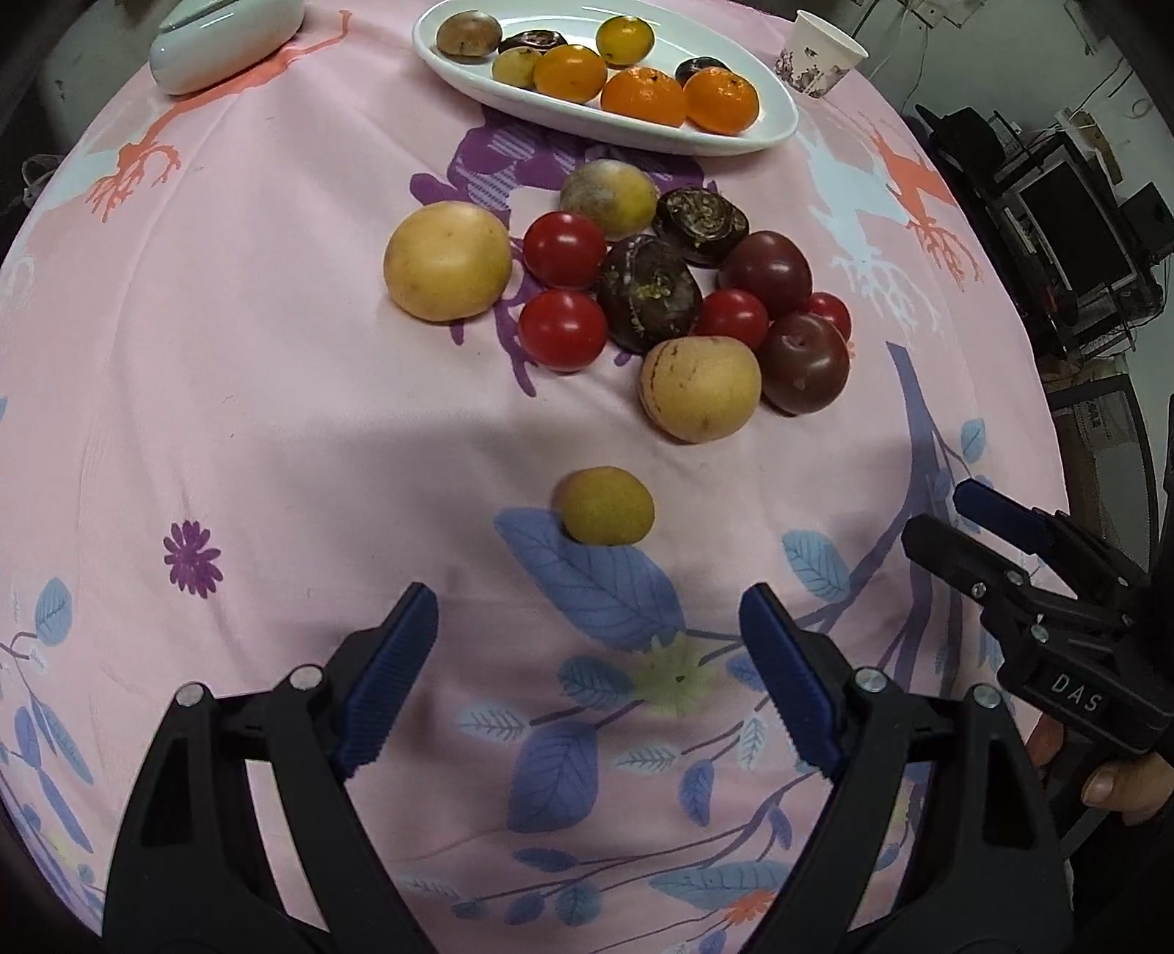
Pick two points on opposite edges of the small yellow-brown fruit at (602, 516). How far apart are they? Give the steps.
Physical size ≈ 2.4 cm
Opposite edges: (602, 466), (602, 546)
Size in the image = 546 − 466 = 80 px
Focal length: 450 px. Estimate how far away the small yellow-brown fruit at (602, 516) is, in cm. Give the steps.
Distance = focal length × physical size ÷ size in the image = 450 × 2.4 ÷ 80 = 13.5 cm
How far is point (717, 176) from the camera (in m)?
0.210
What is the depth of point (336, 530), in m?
0.128
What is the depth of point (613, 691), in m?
0.138
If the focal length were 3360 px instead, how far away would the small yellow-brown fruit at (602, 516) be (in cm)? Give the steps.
Distance = focal length × physical size ÷ size in the image = 3360 × 2.4 ÷ 80 = 100.8 cm
